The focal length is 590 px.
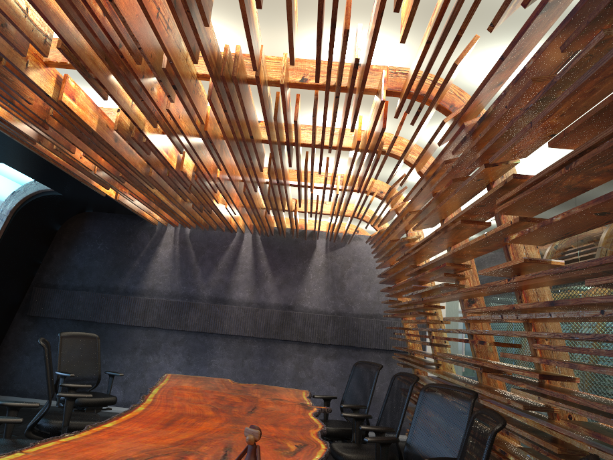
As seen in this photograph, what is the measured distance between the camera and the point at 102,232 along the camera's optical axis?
32.9 ft

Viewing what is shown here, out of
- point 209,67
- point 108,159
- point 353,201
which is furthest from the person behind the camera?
point 353,201

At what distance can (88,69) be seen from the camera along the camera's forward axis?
344 cm

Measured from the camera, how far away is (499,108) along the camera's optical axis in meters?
2.93

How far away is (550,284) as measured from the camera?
3.09 metres

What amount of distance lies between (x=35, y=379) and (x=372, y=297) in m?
5.48

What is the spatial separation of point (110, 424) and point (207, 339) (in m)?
5.70

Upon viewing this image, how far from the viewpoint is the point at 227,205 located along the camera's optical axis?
25.2 ft

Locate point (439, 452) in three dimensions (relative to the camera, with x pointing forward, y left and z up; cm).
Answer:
(440, -93, -155)

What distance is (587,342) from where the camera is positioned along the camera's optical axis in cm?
481

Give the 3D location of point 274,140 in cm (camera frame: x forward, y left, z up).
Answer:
(490, 27, 75)

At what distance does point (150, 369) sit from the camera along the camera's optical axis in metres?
9.71

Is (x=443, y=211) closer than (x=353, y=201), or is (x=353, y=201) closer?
(x=443, y=211)

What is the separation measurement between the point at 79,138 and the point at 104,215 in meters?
5.32

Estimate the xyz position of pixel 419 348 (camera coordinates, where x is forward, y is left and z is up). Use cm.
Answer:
(815, -151, -156)

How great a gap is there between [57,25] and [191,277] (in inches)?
285

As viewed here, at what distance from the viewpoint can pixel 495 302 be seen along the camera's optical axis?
7.20m

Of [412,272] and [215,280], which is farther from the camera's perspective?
[215,280]

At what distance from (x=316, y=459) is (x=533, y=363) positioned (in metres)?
3.13

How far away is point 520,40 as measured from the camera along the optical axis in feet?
7.84

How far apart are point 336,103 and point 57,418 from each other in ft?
12.6

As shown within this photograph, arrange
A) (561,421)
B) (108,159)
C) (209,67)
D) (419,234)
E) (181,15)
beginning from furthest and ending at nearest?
1. (419,234)
2. (108,159)
3. (209,67)
4. (561,421)
5. (181,15)

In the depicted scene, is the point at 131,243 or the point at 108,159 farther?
the point at 131,243
